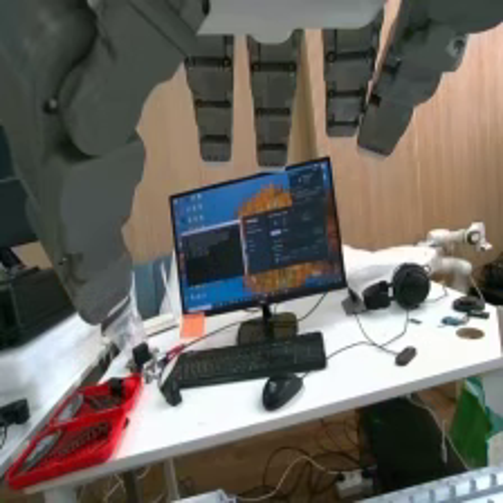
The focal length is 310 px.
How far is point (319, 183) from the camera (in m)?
0.989
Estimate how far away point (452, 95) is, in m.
2.573
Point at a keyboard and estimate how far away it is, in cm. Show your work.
Pixel: (306, 351)
Edges: (171, 373), (324, 349)
Span in the image = sqrt((324 - 171)^2 + (373 - 349)^2) = 155 px
Physical span ≈ 42.8 cm
Depth = focal length * physical span / span in the image = 310 * 42.8 / 155 = 85.6 cm
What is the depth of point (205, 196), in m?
1.027
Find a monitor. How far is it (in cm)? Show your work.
Pixel: (263, 239)
Edges: (177, 249), (337, 229)
Span in the image = sqrt((337 - 177)^2 + (249 - 229)^2) = 161 px
Physical span ≈ 52.8 cm
Depth = focal length * physical span / span in the image = 310 * 52.8 / 161 = 101.7 cm
